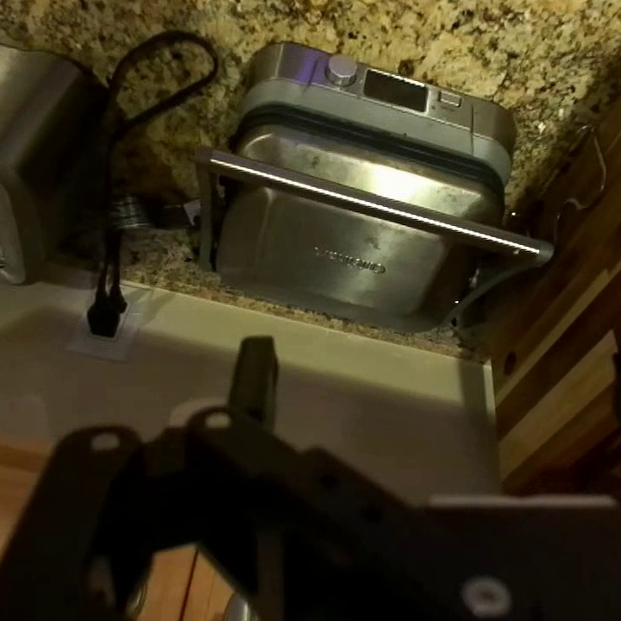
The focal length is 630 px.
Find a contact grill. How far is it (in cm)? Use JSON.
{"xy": [352, 251], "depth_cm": 67.0}
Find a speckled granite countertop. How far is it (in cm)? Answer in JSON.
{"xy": [552, 52], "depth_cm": 64.4}
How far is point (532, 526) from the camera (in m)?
0.09
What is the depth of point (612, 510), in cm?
9.5
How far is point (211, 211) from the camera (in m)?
0.67
